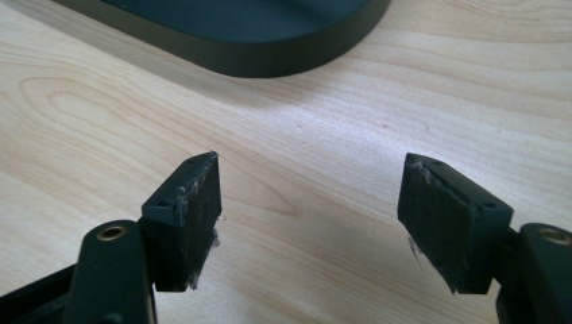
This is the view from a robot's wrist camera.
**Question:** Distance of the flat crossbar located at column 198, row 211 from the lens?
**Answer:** Not in frame.

